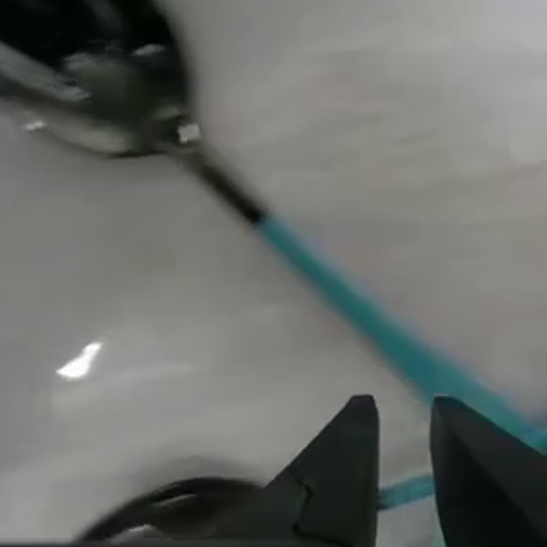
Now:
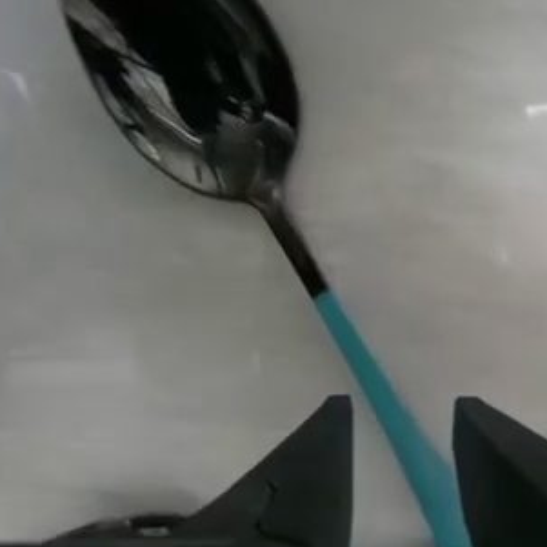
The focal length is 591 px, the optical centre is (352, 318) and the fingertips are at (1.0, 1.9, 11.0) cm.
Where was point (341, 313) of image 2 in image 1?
[291, 238]
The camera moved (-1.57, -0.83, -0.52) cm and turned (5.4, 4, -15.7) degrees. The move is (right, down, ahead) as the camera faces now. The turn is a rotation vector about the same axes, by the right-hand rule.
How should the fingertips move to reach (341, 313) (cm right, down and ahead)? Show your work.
In image 1: (291, 238)
Lens distortion: small
With the camera's turn undone = (291, 238) rotated by (-5.4, -4, 15.7) degrees = (267, 274)
Disparity in x = 267 - 341 = -74 px
Pixels from centre = 267 - 352 = -85 px
Depth = (focal length · move right - pixels from centre · move ahead) / disparity = (591 · (-1.57) - (-85) · (-0.52)) / (-74) = (-927.87 - 44.2) / (-74) = -972.07 / (-74) = 13.1 cm
Right of the camera = (x - centre x) · depth / focal length = (341 - 352) · 13.1 / 591 = -0.2 cm
Down from the camera = (y - centre y) · depth / focal length = (313 - 318) · 13.1 / 591 = -0.1 cm
Offset = (right, down, depth) - fingertips = (-0.2, -0.1, 13.1) - (1.0, 1.9, 11.0) = (-1.2, -2.0, 2.1) cm
Would the fingertips close on that exact spot? no
